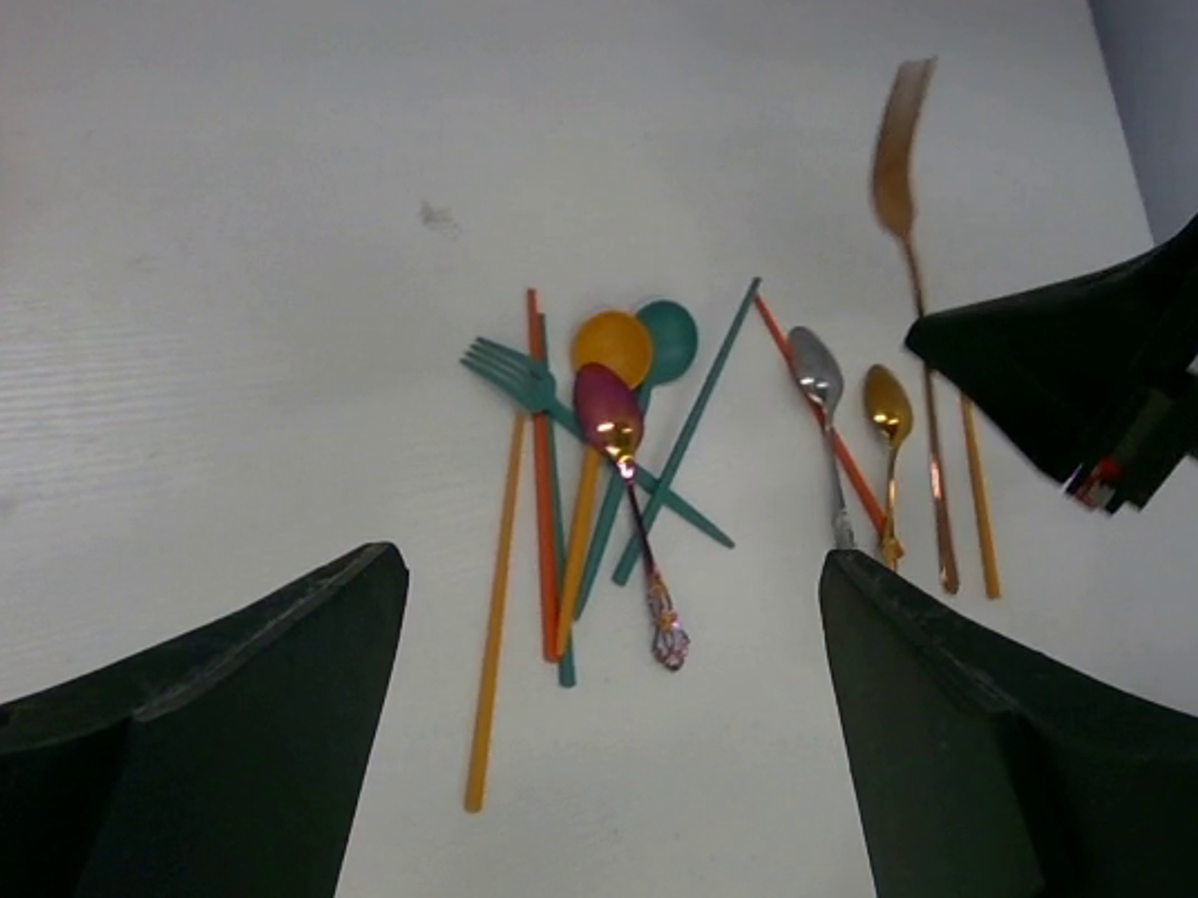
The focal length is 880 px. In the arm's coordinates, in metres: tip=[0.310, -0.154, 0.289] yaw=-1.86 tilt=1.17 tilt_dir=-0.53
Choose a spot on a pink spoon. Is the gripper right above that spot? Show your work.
Pink spoon: at (609, 407)
Where the gripper would land: (327, 624)
Offset right in the image ≈ 0.123 m
Offset up in the image ≈ 0.110 m
Image right, in the arm's axes = (cos(yaw), sin(yaw)) = (cos(-1.86), sin(-1.86)) = (-0.285, -0.958)
Image up, in the arm's axes = (-sin(yaw), cos(yaw)) = (0.958, -0.285)
Move = offset right · image right + offset up · image up = 0.123 · (-0.285, -0.958) + 0.110 · (0.958, -0.285) = (0.070, -0.149) m
Target = tip + move = (0.310, -0.154) + (0.070, -0.149) = (0.380, -0.303) m
Length of the move = √(0.070² + (-0.149)²) = 0.165 m
Lined up (within 0.02 m)? 0.165 ≥ 0.02, so no
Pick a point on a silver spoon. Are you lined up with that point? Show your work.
Silver spoon: at (812, 369)
Where the gripper would land: (327, 624)
Offset right in the image ≈ 0.259 m
Offset up in the image ≈ 0.153 m
Image right, in the arm's axes = (cos(yaw), sin(yaw)) = (cos(-1.86), sin(-1.86)) = (-0.285, -0.958)
Image up, in the arm's axes = (-sin(yaw), cos(yaw)) = (0.958, -0.285)
Move = offset right · image right + offset up · image up = 0.259 · (-0.285, -0.958) + 0.153 · (0.958, -0.285) = (0.073, -0.292) m
Target = tip + move = (0.310, -0.154) + (0.073, -0.292) = (0.383, -0.446) m
Length of the move = √(0.073² + (-0.292)²) = 0.301 m
Lined up (within 0.02 m)? 0.301 ≥ 0.02, so no
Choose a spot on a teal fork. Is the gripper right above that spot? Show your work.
Teal fork: at (515, 374)
Where the gripper would land: (327, 624)
Offset right in the image ≈ 0.077 m
Offset up in the image ≈ 0.122 m
Image right, in the arm's axes = (cos(yaw), sin(yaw)) = (cos(-1.86), sin(-1.86)) = (-0.285, -0.958)
Image up, in the arm's axes = (-sin(yaw), cos(yaw)) = (0.958, -0.285)
Move = offset right · image right + offset up · image up = 0.077 · (-0.285, -0.958) + 0.122 · (0.958, -0.285) = (0.095, -0.109) m
Target = tip + move = (0.310, -0.154) + (0.095, -0.109) = (0.405, -0.263) m
Length of the move = √(0.095² + (-0.109)²) = 0.145 m
Lined up (within 0.02 m)? 0.145 ≥ 0.02, so no
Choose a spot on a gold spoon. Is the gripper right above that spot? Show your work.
Gold spoon: at (888, 403)
Where the gripper would land: (327, 624)
Offset right in the image ≈ 0.318 m
Offset up in the image ≈ 0.142 m
Image right, in the arm's axes = (cos(yaw), sin(yaw)) = (cos(-1.86), sin(-1.86)) = (-0.285, -0.958)
Image up, in the arm's axes = (-sin(yaw), cos(yaw)) = (0.958, -0.285)
Move = offset right · image right + offset up · image up = 0.318 · (-0.285, -0.958) + 0.142 · (0.958, -0.285) = (0.045, -0.345) m
Target = tip + move = (0.310, -0.154) + (0.045, -0.345) = (0.355, -0.499) m
Length of the move = √(0.045² + (-0.345)²) = 0.348 m
Lined up (within 0.02 m)? 0.348 ≥ 0.02, so no
